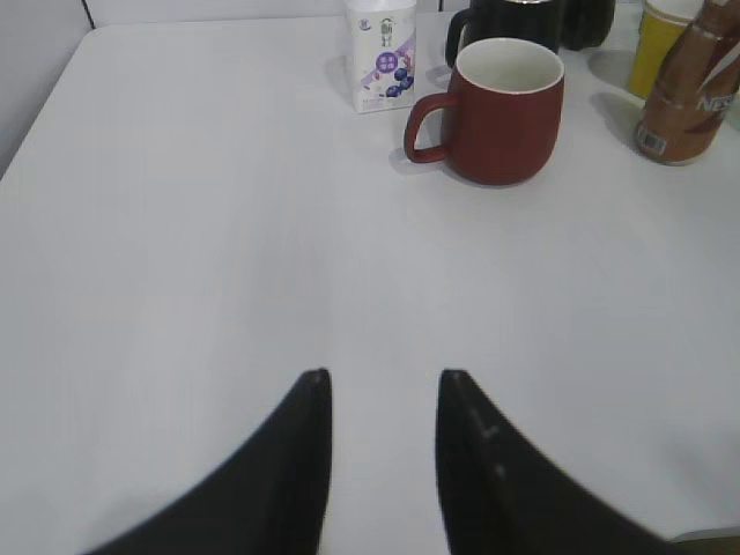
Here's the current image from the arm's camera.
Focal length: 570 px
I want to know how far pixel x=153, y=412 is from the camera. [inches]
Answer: 12.6 in
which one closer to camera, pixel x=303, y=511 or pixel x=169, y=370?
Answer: pixel x=303, y=511
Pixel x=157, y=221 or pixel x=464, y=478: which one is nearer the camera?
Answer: pixel x=464, y=478
